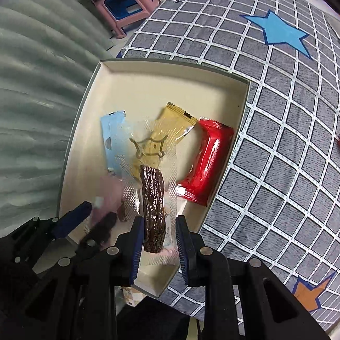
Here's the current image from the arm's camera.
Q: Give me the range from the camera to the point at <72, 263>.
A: Approx. 5.7 cm.
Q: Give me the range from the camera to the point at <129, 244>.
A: Approx. 7.9 cm.
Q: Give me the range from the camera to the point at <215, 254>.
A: Approx. 7.0 cm.
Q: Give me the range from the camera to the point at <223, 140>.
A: Approx. 17.6 cm.
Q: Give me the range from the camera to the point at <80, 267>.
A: Approx. 5.8 cm.
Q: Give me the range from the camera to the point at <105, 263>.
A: Approx. 5.9 cm.
